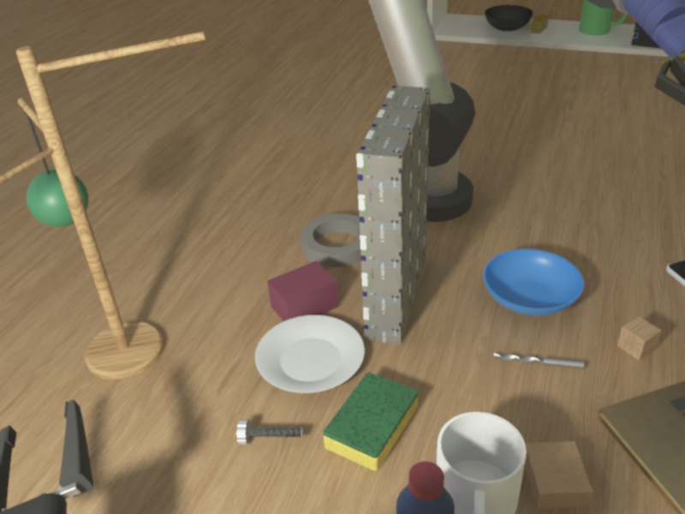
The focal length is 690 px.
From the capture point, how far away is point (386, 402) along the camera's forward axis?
79.7cm

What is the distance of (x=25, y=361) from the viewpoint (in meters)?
0.923

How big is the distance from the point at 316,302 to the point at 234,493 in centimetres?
29.6

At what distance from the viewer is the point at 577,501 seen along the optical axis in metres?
0.703

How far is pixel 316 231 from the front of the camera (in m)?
1.107

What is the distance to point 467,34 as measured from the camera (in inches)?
71.30

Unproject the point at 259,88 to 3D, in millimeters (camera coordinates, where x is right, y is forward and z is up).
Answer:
(-196, 1627, 399)

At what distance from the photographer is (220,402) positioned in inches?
33.39

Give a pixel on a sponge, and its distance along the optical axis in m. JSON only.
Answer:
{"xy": [371, 421], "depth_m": 0.776}

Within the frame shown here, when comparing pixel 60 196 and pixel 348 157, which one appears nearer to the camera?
pixel 60 196

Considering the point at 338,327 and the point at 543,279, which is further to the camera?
the point at 543,279

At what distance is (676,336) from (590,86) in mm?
812

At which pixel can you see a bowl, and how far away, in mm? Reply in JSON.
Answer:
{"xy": [533, 282], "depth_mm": 996}

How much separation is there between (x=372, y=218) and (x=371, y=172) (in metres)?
0.062

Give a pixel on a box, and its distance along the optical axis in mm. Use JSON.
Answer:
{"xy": [556, 475], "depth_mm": 710}

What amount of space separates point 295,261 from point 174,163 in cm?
42.6

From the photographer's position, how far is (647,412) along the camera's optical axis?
78.7 cm

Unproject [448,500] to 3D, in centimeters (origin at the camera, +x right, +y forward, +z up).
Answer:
(9.2, 59.4, -21.1)

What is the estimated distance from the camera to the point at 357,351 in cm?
88.5

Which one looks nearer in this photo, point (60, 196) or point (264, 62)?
point (60, 196)
